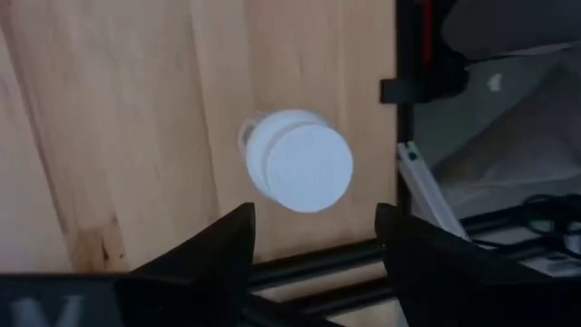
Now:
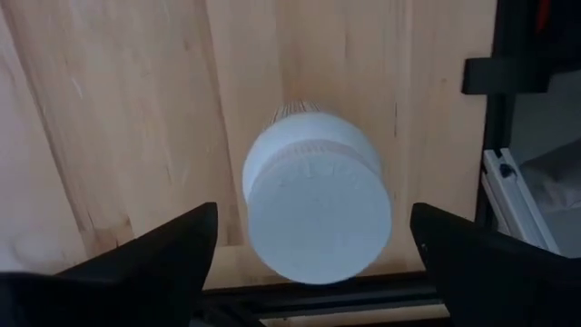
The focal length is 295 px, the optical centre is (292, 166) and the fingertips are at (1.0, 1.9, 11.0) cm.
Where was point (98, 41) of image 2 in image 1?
[96, 57]
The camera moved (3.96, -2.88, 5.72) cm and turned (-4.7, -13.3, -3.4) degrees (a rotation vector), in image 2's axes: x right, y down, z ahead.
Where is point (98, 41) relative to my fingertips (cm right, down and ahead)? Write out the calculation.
Same point in image 1: (96, 57)
Lens distortion: small
With the camera's turn undone = (96, 57) rotated by (4.7, 13.3, 3.4) degrees = (185, 34)
Parallax in x = 185 − 98 = 87 px
Pixels from centre = 185 − 292 = -107 px
Depth = (focal length × move right − pixels from centre × move ahead) / parallax = (295 × 3.96 − (-107) × 5.72) / 87 = (1168.2 − (-612.04)) / 87 = 1780.24 / 87 = 20.5 cm
Right of the camera ≈ -13.7 cm
Down from the camera ≈ -8.8 cm
Offset = (right, down, depth) − fingertips = (-13.7, -8.8, 20.5) − (1.0, 1.9, 11.0) = (-14.7, -10.7, 9.5) cm
Between the fingers? no
